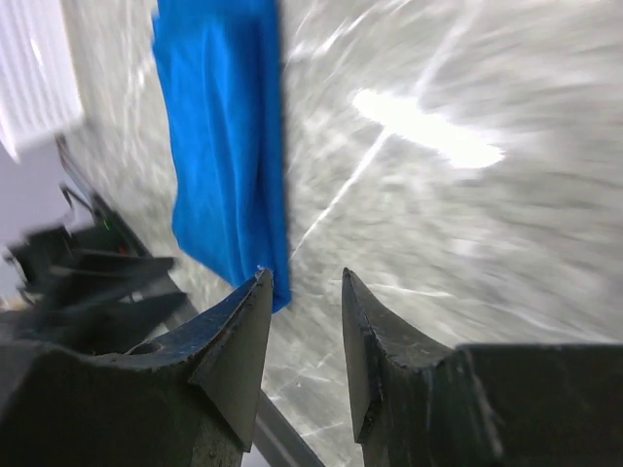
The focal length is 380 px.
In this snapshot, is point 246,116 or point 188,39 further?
point 188,39

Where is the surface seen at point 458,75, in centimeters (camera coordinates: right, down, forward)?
(5.9, -6.6, 16.1)

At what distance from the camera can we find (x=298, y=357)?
338mm

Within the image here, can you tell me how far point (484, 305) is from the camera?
188mm

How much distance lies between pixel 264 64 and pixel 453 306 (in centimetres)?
18.1

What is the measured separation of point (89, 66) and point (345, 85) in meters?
0.450

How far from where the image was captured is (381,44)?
0.600 ft

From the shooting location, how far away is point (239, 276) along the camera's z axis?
1.042 feet

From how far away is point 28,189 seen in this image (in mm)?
785

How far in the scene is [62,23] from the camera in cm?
49.7

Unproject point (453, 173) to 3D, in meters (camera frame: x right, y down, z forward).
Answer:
(0.062, -0.027, 0.177)

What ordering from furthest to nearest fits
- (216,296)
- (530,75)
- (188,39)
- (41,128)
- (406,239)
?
1. (41,128)
2. (216,296)
3. (188,39)
4. (406,239)
5. (530,75)

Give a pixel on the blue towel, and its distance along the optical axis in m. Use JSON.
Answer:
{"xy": [229, 146], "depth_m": 0.275}

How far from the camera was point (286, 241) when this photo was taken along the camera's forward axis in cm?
29.3

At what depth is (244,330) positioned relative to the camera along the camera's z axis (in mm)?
101

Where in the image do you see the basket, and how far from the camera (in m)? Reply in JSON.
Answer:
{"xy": [34, 68], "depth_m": 0.490}

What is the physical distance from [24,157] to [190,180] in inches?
24.55

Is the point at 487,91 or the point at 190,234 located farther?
the point at 190,234

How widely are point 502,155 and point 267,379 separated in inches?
13.19
